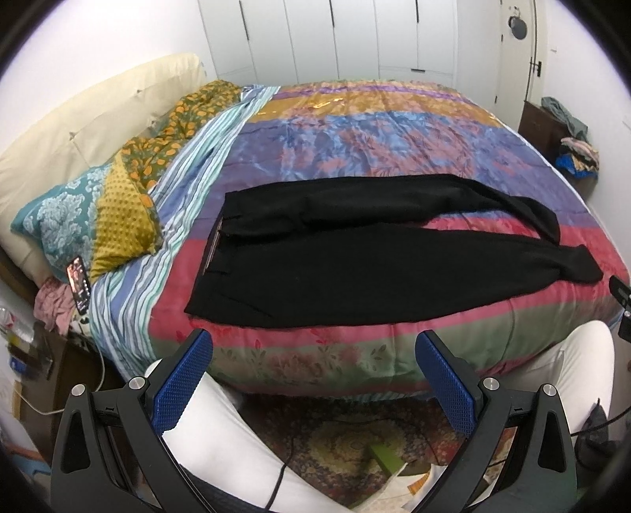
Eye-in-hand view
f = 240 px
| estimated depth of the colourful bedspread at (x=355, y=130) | 0.765 meters |
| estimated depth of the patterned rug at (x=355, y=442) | 0.592 meters |
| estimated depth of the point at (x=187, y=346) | 0.090 meters |
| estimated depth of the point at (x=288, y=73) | 1.841 meters |
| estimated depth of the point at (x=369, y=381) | 0.335 meters |
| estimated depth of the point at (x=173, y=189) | 0.638 meters |
